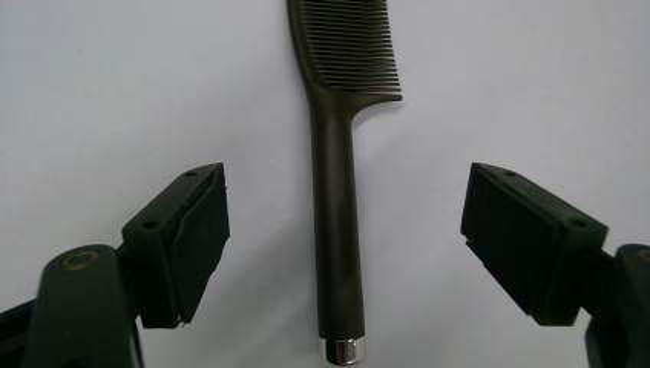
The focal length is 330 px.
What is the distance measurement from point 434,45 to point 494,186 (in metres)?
0.11

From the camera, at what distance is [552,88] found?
175 mm

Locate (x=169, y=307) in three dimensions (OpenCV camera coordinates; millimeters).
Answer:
(-33, 27, 71)

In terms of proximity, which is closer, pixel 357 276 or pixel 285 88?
pixel 357 276

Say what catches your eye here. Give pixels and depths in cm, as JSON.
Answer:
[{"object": "small shiny metal cap", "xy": [342, 351], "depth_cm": 12.9}]

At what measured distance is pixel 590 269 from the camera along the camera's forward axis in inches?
2.74

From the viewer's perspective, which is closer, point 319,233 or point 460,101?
point 319,233

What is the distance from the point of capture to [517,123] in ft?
0.56

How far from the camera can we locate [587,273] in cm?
7.0

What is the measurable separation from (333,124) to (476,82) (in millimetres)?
82

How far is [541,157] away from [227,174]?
0.16 meters

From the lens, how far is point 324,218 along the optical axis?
0.462 feet

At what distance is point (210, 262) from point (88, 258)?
2.9 cm

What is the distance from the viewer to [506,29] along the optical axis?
0.18m

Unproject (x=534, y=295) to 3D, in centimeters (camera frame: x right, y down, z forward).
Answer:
(4.9, 2.6, 7.6)

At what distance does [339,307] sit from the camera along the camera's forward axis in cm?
13.1

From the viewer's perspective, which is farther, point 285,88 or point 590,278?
point 285,88

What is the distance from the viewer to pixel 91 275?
0.06 meters
